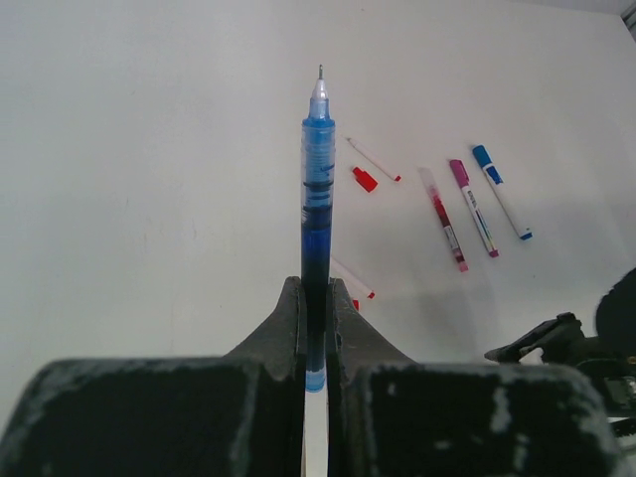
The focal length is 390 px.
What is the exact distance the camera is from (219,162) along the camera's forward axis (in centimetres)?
44.5

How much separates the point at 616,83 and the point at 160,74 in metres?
0.768

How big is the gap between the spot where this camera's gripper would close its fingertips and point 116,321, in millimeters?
288

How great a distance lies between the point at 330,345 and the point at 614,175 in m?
0.693

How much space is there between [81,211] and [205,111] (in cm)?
18.0

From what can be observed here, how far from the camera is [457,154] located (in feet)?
1.755

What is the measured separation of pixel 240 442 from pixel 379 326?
0.394m

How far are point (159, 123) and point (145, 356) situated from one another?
0.856 feet

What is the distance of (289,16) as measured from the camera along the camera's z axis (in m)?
0.564

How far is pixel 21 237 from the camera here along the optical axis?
367 millimetres

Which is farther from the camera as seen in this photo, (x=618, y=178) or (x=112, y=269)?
(x=618, y=178)

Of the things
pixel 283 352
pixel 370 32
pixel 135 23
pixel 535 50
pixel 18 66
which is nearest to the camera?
pixel 283 352

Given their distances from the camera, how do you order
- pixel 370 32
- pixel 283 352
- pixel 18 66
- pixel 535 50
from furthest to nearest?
pixel 535 50, pixel 370 32, pixel 18 66, pixel 283 352

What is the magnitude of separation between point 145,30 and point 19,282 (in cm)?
34.6

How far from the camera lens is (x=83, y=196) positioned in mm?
395

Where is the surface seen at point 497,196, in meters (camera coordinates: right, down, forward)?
(0.238, -0.058, 0.519)

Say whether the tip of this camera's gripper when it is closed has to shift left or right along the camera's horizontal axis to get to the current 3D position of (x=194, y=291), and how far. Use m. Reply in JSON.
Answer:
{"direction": "left", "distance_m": 0.124}

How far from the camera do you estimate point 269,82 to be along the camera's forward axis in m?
0.507

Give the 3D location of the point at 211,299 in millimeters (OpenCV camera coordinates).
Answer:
(-110, 60, 386)

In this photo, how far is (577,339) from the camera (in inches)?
11.93

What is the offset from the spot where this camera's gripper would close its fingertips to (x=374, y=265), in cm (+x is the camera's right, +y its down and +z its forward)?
(6.3, 1.2, 29.2)

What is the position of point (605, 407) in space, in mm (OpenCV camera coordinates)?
(192, 114, 258)

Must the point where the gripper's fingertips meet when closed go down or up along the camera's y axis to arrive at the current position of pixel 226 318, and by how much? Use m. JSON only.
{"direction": "down", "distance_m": 0.060}

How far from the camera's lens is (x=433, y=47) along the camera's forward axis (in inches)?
24.10

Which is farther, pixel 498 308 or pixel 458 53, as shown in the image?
pixel 458 53

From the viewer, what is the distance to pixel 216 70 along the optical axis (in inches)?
19.52

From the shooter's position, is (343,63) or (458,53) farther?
(458,53)
